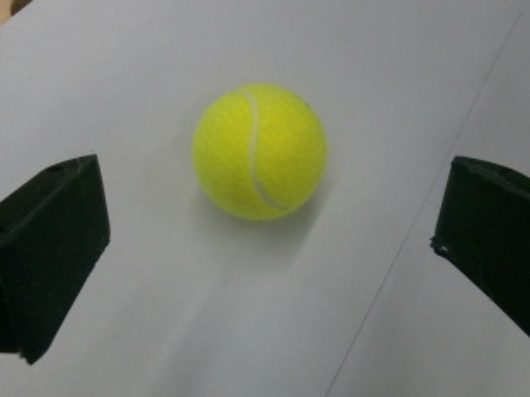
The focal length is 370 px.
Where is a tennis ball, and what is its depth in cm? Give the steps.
Location: (259, 152)
Edges: (259, 84), (259, 218)
Span in the image = 218 - 84 = 134 px
Actual span ≈ 6.1 cm
Distance from the camera = focal length × actual span / span in the image = 370 × 6.1 / 134 = 16.8 cm
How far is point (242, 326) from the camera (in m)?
0.186
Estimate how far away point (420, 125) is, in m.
0.239
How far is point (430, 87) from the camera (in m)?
0.251
